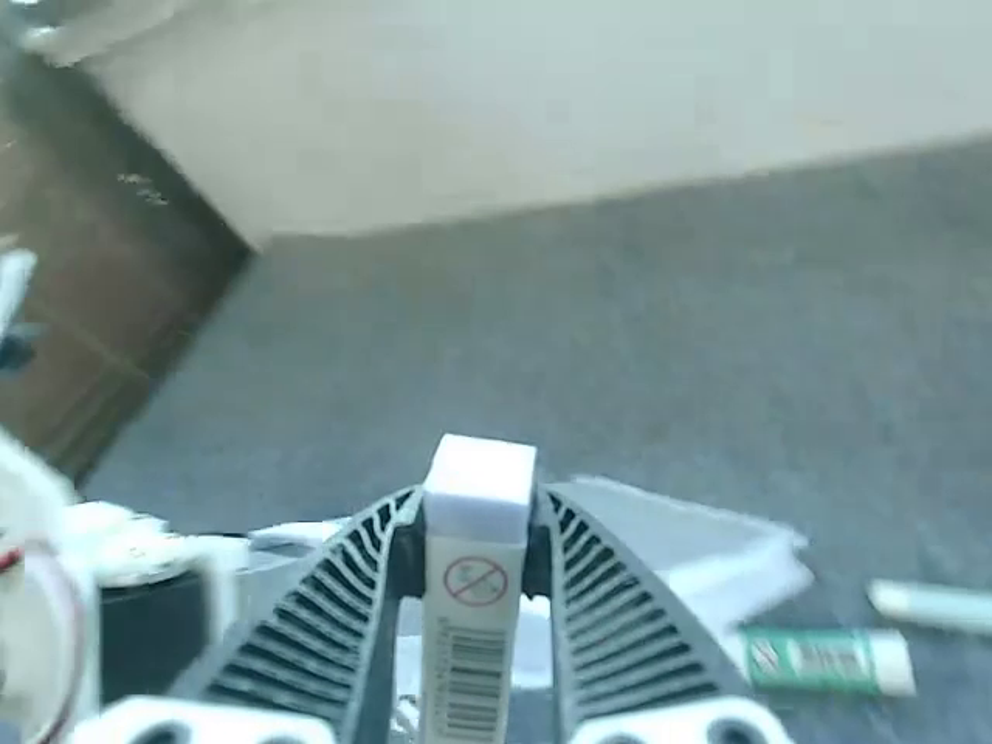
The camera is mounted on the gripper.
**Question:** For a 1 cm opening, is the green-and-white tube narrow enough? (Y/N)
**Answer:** N

